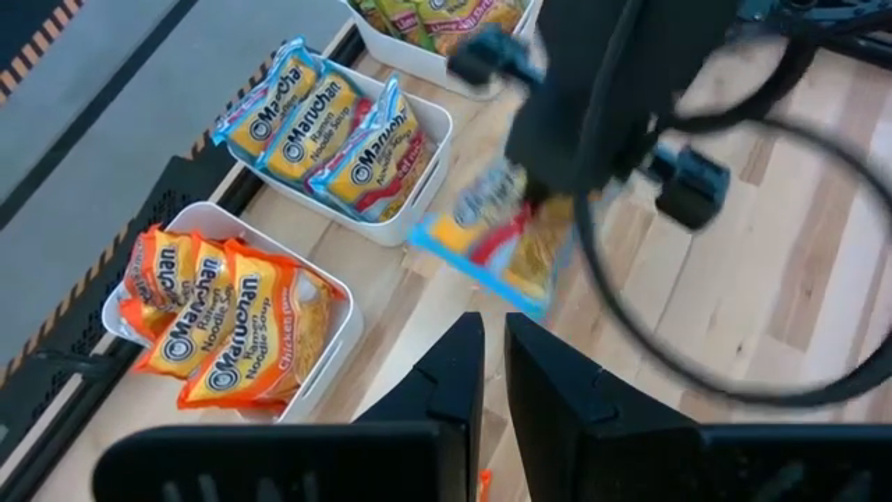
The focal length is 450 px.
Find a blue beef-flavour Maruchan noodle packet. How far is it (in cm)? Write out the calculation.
Location: (248, 124)
Opposite edges: (230, 149), (307, 52)
Size in pixels = sqrt((307 - 230)^2 + (149 - 52)^2) = 124 px
True size: about 12.5 cm
Distance from the camera = focal length * true size / size in pixels = 450 * 12.5 / 124 = 45.4 cm
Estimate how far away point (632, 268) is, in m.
0.46
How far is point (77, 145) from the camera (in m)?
1.56
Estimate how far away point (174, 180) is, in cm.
85.2
